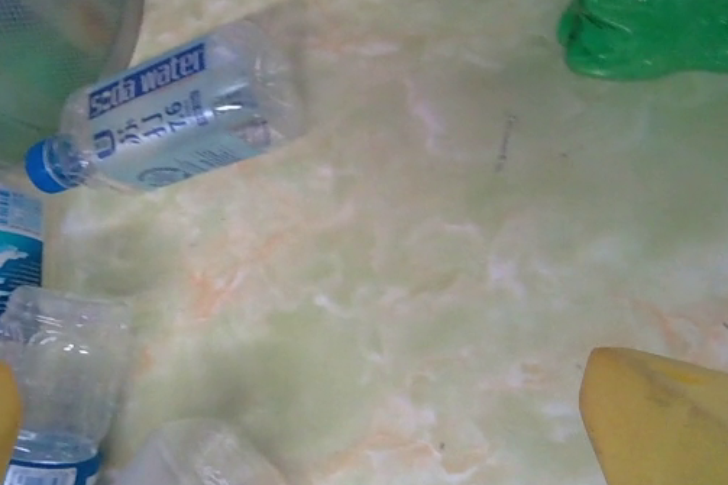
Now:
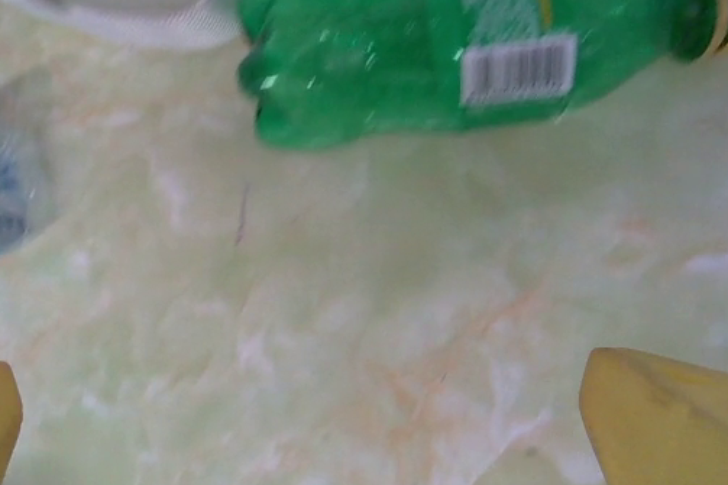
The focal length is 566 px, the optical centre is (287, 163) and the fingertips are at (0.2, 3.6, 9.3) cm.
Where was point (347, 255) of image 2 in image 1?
[619, 195]
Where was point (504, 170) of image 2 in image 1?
out of view
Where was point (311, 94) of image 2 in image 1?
[646, 17]
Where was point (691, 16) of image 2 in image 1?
out of view
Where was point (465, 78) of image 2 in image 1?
out of view
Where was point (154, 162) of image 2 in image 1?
[411, 91]
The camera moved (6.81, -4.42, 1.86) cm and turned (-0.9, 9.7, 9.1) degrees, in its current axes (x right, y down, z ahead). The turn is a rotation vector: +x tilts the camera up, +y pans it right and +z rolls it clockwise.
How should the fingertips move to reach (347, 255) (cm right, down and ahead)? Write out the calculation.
Match in image 1: (619, 195)
Lens distortion: small
Corrected for the turn = (619, 195) rotated by (0.9, -9.7, -9.1) degrees = (501, 142)
Disparity in x = 501 − 347 = 154 px
Pixels from centre = 501 − 287 = 214 px
Depth = (focal length × move right − pixels from centre × move ahead) / disparity = (566 × 6.81 − 214 × 1.86) / 154 = (3854.46 − 398.04) / 154 = 3456.42 / 154 = 22.4 cm
Right of the camera = (x − centre x) × depth / focal length = (347 − 287) × 22.4 / 566 = 2.4 cm
Down from the camera = (y − centre y) × depth / focal length = (255 − 163) × 22.4 / 566 = 3.6 cm
Offset = (right, down, depth) − fingertips = (2.4, 3.6, 22.4) − (0.2, 3.6, 9.3) = (2.2, 0.0, 13.1) cm
Between the fingers? no
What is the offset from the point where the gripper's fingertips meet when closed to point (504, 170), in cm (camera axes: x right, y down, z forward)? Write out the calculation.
Match in image 1: out of view, so can't triangulate
Depth by eye ≈ 20.5 cm
Right of the camera = (x − centre x) × depth / focal length = (504 − 287) × 20.5 / 566 = 7.9 cm
Down from the camera = (y − centre y) × depth / focal length = (170 − 163) × 20.5 / 566 = 0.3 cm
Offset = (right, down, depth) − fingertips = (7.9, 0.3, 20.5) − (0.2, 3.6, 9.3) = (7.7, -3.3, 11.2) cm
Between the fingers? no
